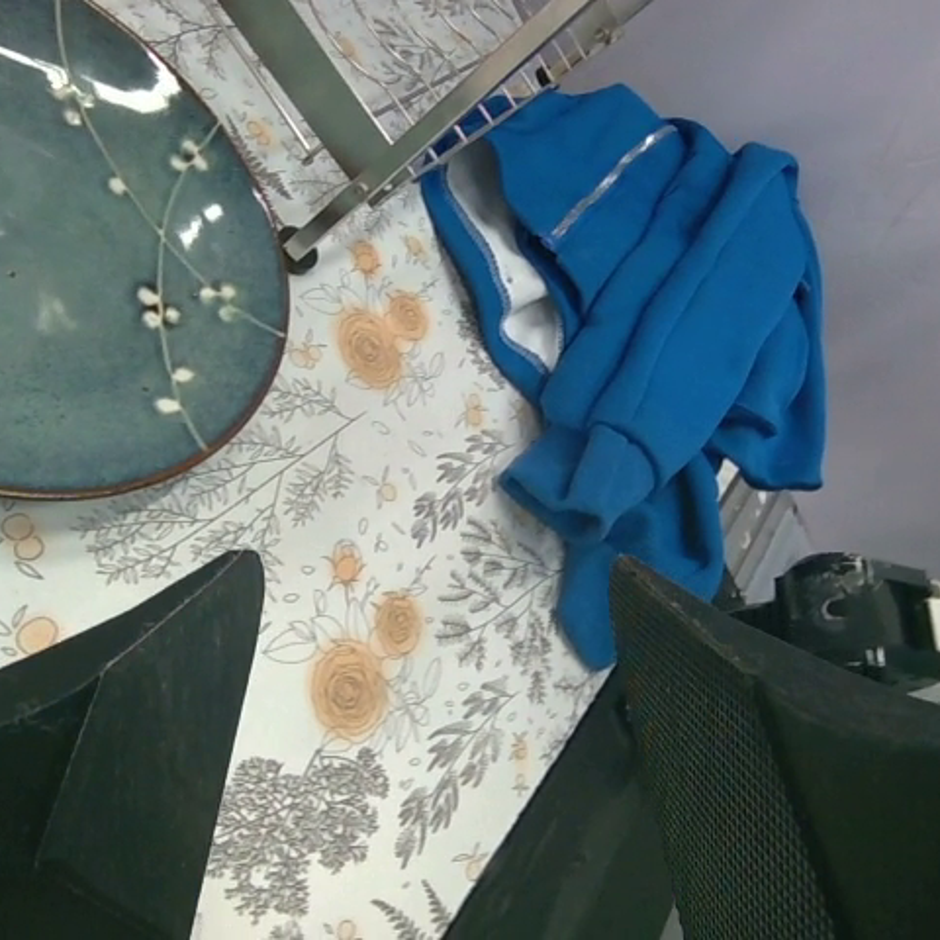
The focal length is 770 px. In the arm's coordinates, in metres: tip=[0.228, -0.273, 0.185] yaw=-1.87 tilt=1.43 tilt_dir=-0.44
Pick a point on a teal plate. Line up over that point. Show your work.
Teal plate: at (57, 279)
Spot straight below the gripper: (87, 696)
Offset right in the image ≈ -0.048 m
Offset up in the image ≈ 0.141 m
Image right, in the arm's axes = (cos(yaw), sin(yaw)) = (cos(-1.87), sin(-1.87)) = (-0.295, -0.956)
Image up, in the arm's axes = (-sin(yaw), cos(yaw)) = (0.956, -0.295)
Move = offset right · image right + offset up · image up = -0.048 · (-0.295, -0.956) + 0.141 · (0.956, -0.295) = (0.149, 0.004) m
Goal = tip + move = (0.228, -0.273) + (0.149, 0.004) = (0.377, -0.269) m
Distance to move = √(0.149² + 0.004²) = 0.149 m
Lined up before the move (within 0.02 m)? 0.149 ≥ 0.02, so no
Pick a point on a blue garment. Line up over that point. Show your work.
Blue garment: at (672, 249)
Spot straight below the gripper: (87, 696)
Offset right in the image ≈ 0.286 m
Offset up in the image ≈ 0.327 m
Image right, in the arm's axes = (cos(yaw), sin(yaw)) = (cos(-1.87), sin(-1.87)) = (-0.295, -0.956)
Image up, in the arm's axes = (-sin(yaw), cos(yaw)) = (0.956, -0.295)
Move = offset right · image right + offset up · image up = 0.286 · (-0.295, -0.956) + 0.327 · (0.956, -0.295) = (0.228, -0.370) m
Goal = tip + move = (0.228, -0.273) + (0.228, -0.370) = (0.456, -0.643) m
Distance to move = √(0.228² + (-0.370)²) = 0.435 m
Lined up before the move (within 0.02 m)? 0.435 ≥ 0.02, so no
